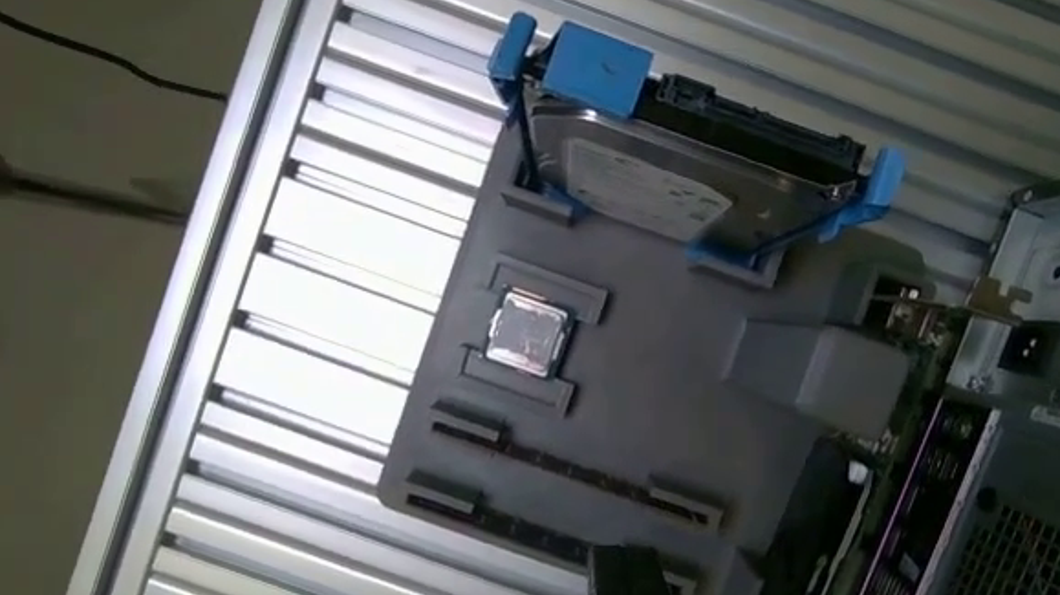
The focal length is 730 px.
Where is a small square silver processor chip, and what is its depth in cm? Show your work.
Pixel: (528, 328)
Endpoints: (491, 320), (562, 346)
Size in pixels = sqrt((562 - 491)^2 + (346 - 320)^2) = 76 px
Real size ≈ 3.5 cm
Depth = focal length * real size / size in pixels = 730 * 3.5 / 76 = 33.6 cm
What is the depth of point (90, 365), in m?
1.149
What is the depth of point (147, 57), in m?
1.128
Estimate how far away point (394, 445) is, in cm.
35.3
